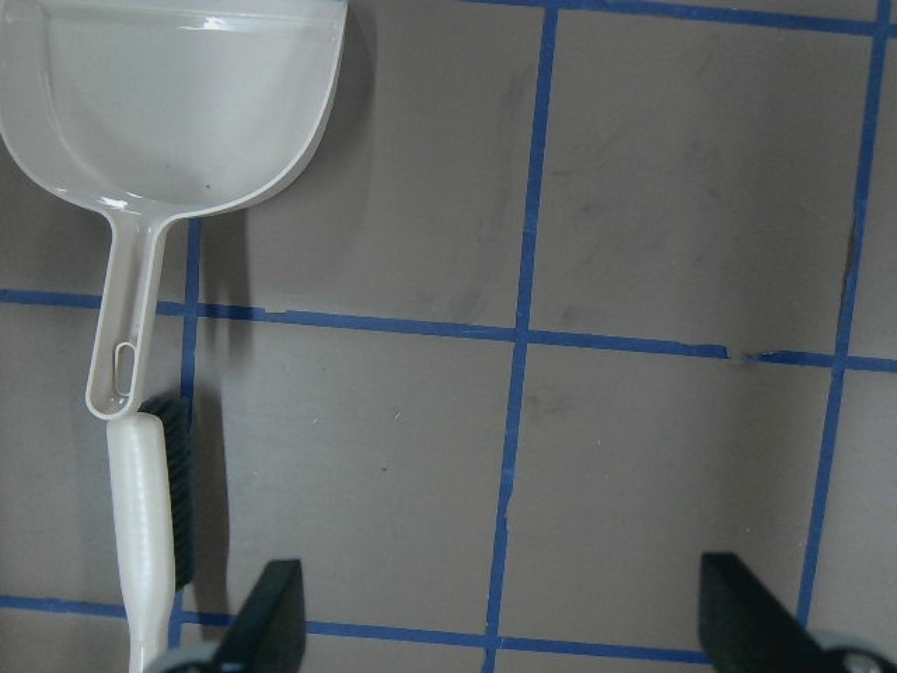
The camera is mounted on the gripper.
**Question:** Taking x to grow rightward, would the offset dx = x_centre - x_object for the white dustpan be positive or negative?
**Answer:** positive

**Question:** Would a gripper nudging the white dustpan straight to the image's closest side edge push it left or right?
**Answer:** left

